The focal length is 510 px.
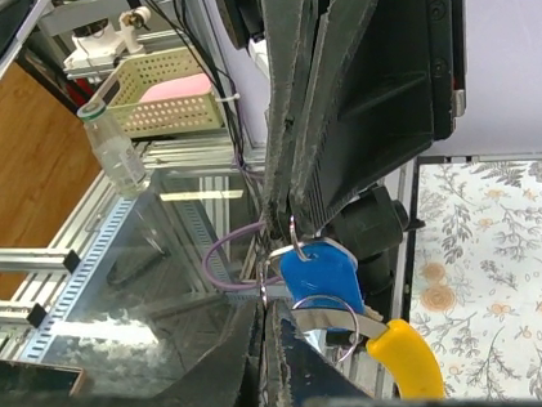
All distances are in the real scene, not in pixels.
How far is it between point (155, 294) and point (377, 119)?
59.6cm

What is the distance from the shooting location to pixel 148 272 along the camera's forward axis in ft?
2.45

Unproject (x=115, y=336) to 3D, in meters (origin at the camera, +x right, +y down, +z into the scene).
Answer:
(-0.210, 0.180, 0.665)

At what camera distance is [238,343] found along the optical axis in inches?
4.04

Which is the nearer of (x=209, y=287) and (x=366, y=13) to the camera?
(x=366, y=13)

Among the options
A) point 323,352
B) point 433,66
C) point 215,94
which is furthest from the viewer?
point 215,94

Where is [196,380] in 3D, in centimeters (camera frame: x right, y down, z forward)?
(-1.3, 3.0, 8.3)

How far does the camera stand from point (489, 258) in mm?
611

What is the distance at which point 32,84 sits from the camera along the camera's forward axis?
2265 mm

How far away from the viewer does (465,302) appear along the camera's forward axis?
573mm

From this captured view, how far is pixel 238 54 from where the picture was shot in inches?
31.13

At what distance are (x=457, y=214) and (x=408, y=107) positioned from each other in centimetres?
54.1

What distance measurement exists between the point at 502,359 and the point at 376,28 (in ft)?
1.49

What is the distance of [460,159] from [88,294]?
59.9cm

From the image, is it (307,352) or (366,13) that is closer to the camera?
(307,352)

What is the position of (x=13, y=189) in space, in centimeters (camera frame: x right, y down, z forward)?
(-105.6, -5.4, 206.2)

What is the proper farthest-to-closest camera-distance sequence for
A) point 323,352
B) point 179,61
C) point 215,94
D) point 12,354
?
point 179,61
point 215,94
point 12,354
point 323,352

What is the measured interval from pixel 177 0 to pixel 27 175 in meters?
1.68

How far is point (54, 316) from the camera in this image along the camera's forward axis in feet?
2.35

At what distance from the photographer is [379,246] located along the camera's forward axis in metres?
0.53

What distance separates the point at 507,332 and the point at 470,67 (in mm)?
386

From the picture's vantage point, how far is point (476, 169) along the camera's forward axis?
73.4cm
